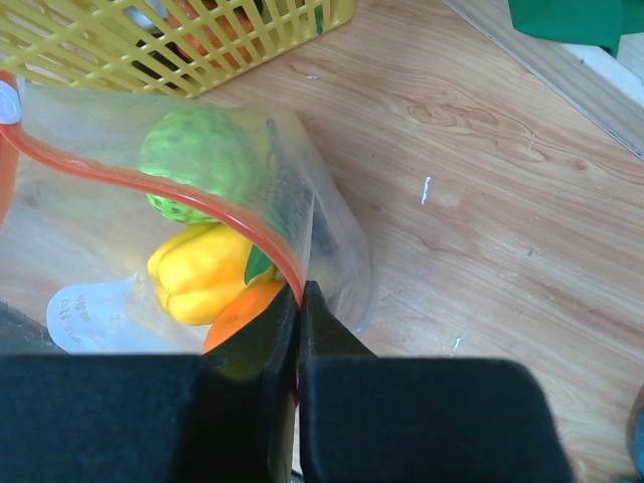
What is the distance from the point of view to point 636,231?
335mm

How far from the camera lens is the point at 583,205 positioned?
13.47 inches

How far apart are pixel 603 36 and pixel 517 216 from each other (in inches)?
5.92

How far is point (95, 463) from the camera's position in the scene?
0.028 m

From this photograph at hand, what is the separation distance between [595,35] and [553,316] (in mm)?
229

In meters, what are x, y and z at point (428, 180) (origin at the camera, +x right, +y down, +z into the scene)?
(0.101, -0.054, 0.363)

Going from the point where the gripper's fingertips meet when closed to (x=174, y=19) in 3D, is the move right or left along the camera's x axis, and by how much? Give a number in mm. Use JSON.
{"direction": "left", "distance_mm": 96}

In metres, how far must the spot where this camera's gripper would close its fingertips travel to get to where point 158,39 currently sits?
0.235

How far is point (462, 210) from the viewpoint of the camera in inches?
14.08

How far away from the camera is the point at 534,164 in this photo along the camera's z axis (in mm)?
349

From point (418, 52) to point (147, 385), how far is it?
40.0cm

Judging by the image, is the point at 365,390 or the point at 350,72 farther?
the point at 350,72

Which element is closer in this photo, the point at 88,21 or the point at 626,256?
the point at 88,21

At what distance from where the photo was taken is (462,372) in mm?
33

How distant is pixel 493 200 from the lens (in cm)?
35.4

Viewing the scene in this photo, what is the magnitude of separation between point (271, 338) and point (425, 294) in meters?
0.293

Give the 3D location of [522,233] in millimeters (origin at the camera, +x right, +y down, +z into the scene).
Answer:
(183, -5, 349)

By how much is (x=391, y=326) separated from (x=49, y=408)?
0.351 m

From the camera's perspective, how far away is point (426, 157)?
1.194 feet

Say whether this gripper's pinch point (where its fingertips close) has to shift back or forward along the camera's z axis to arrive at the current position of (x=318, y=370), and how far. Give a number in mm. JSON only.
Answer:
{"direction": "back", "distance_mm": 116}

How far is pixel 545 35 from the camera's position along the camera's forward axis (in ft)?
0.959

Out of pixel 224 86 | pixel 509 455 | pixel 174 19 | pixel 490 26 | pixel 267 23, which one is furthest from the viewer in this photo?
pixel 224 86

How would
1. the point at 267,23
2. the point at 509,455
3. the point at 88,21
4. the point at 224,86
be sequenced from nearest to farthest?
the point at 509,455 → the point at 88,21 → the point at 267,23 → the point at 224,86

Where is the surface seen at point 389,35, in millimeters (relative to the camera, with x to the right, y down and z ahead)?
(68, -195, 372)

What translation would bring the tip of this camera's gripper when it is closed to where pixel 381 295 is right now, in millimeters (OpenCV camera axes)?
(65, 33, 217)

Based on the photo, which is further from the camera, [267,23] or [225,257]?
[267,23]

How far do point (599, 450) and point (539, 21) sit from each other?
0.355 meters
